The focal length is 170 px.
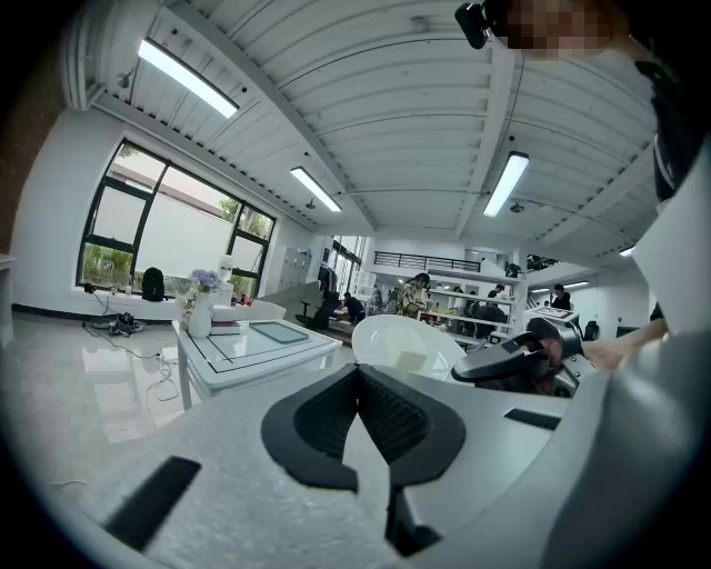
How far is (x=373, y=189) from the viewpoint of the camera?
8.834 feet

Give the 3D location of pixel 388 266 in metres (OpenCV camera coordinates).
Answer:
(1.159, -0.577, 5.943)

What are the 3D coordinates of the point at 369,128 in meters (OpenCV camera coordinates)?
(0.150, -1.727, 1.487)

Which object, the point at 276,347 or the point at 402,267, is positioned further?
the point at 402,267

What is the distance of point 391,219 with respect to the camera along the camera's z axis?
3.669m

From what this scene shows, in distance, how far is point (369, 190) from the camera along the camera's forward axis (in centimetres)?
273.4

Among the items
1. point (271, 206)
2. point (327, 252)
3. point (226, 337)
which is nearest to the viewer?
point (226, 337)

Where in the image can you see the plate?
(400, 345)

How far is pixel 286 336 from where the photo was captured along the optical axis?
2.997 ft

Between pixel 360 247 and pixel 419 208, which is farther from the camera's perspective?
pixel 360 247

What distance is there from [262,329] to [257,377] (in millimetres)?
499

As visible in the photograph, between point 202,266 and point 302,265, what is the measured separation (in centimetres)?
225.5

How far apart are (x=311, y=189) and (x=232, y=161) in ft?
5.411

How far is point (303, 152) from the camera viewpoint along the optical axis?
2001 mm

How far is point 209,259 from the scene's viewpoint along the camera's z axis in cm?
263.7

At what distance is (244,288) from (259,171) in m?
2.583

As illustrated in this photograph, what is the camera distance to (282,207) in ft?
11.933

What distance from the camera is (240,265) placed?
3.347 metres
